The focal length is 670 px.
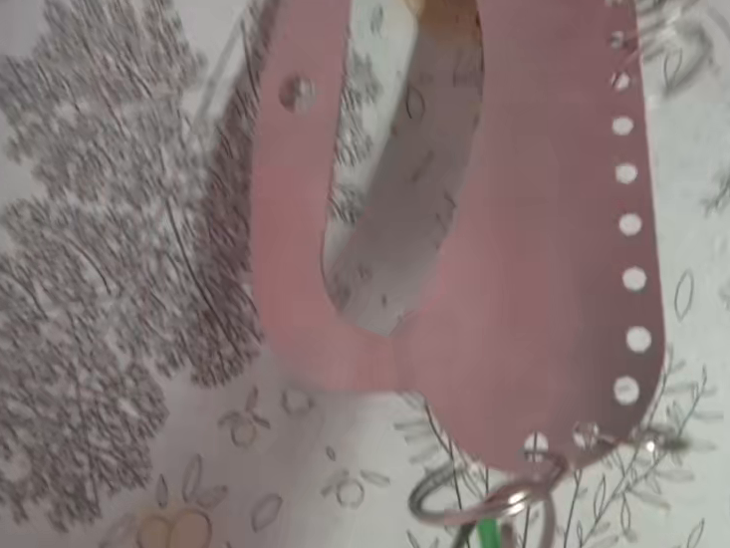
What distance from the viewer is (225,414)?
174 mm

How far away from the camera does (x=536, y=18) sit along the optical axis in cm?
13.8

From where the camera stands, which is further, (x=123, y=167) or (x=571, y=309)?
(x=123, y=167)

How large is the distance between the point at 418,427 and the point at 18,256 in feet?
0.333

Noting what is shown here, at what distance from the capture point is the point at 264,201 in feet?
0.554

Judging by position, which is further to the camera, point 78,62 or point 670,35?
point 78,62

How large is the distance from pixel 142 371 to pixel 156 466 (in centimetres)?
2.1

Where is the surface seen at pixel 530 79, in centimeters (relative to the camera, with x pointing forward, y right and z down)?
(13.4, 3.4, -3.8)

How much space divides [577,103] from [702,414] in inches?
3.30

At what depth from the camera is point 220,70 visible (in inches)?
6.89

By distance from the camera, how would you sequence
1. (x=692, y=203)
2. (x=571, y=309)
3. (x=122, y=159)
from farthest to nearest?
(x=122, y=159) → (x=692, y=203) → (x=571, y=309)

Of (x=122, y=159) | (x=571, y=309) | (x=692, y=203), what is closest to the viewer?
(x=571, y=309)

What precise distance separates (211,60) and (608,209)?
0.107 metres

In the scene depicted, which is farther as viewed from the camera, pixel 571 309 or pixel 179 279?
pixel 179 279

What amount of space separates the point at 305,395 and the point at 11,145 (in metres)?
0.089

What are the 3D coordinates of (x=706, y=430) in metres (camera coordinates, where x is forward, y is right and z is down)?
(0.157, 0.086, 0.038)

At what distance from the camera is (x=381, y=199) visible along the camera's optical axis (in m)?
0.169

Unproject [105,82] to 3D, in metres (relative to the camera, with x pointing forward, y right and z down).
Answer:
(0.179, -0.060, -0.044)

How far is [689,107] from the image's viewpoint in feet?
0.518

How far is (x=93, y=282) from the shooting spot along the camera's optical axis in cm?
17.8

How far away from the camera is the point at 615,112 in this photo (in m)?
0.123

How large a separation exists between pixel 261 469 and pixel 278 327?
3.3 centimetres

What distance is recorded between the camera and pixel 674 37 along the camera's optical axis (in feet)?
0.520
